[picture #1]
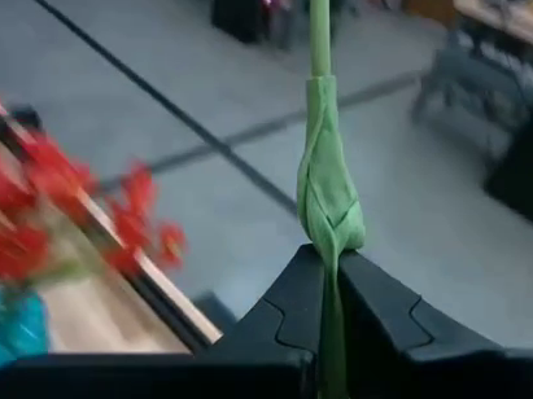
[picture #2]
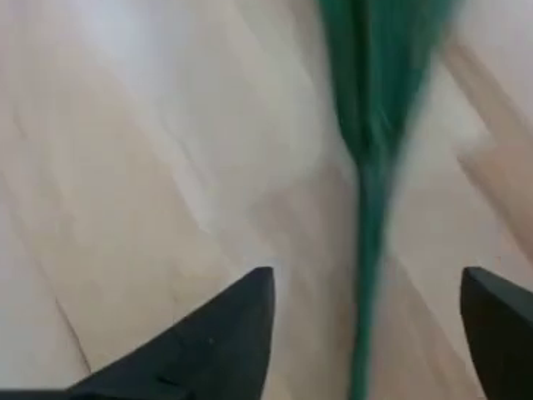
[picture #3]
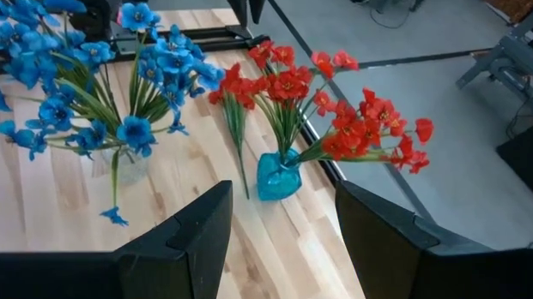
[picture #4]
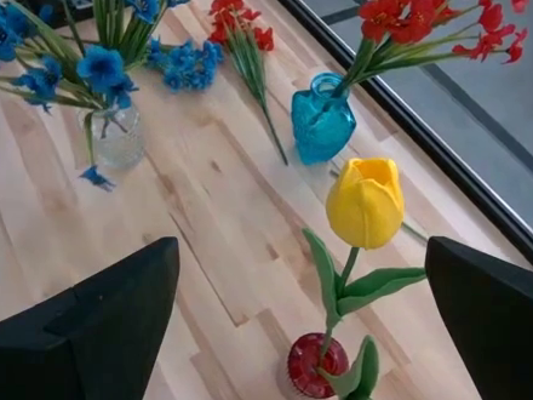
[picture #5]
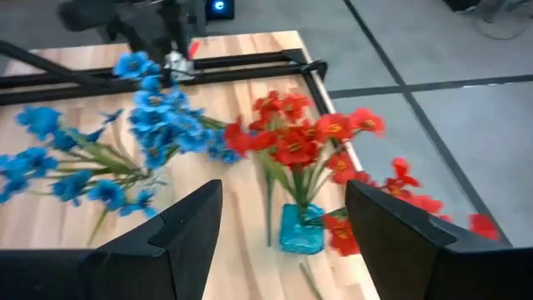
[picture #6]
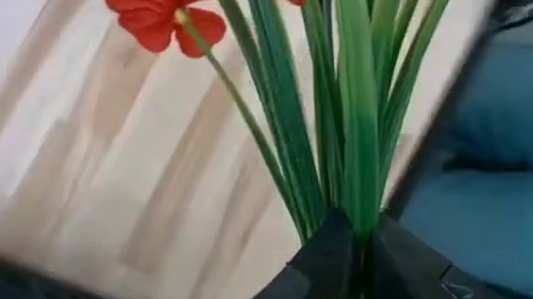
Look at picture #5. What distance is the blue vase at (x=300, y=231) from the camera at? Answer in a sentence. The depth is 0.40 metres.
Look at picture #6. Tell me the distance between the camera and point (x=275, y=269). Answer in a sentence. I'd say 0.38 metres.
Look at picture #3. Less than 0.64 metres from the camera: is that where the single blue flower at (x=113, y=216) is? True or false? True
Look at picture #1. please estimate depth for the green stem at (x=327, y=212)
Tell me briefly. Somewhere near 0.10 metres.
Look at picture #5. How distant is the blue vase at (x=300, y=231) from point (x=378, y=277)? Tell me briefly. Looks like 0.33 metres.
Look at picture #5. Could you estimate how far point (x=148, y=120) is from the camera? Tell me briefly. 0.26 metres from the camera.
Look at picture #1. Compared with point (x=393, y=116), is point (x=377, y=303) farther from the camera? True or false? False
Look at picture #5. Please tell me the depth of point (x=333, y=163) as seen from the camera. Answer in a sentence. It's roughly 0.29 metres from the lens.
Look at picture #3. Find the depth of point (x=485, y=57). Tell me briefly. 2.41 metres.
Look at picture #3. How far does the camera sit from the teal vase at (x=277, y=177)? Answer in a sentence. I'd say 0.48 metres.
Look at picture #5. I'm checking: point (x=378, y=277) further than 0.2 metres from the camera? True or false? False
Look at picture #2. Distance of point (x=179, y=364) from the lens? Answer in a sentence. It's 0.07 metres away.
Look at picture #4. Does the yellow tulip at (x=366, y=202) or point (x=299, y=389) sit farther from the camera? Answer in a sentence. Point (x=299, y=389) sits farther back.
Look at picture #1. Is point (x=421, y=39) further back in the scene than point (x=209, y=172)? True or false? True
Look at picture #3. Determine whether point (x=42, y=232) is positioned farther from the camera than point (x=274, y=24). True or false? False
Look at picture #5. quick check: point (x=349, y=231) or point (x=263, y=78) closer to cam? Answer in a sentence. Pretty sure it's point (x=349, y=231).
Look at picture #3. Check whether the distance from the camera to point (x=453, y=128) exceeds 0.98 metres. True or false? True
